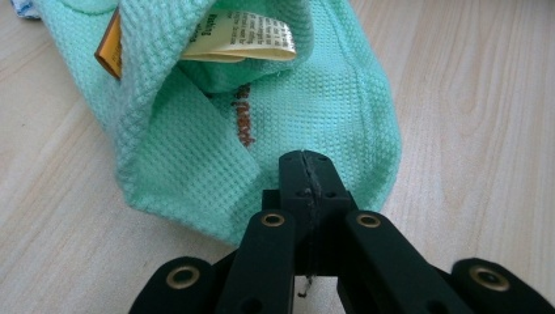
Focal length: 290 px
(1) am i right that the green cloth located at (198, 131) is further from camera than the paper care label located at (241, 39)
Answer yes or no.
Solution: Yes.
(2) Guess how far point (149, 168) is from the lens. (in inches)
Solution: 3.2 inches.
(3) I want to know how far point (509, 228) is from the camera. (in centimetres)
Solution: 12.2 centimetres.
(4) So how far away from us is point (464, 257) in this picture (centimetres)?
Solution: 11.5 centimetres.
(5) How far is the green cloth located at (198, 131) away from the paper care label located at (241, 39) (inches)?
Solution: 1.3 inches.
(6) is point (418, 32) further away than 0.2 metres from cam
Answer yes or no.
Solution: No.
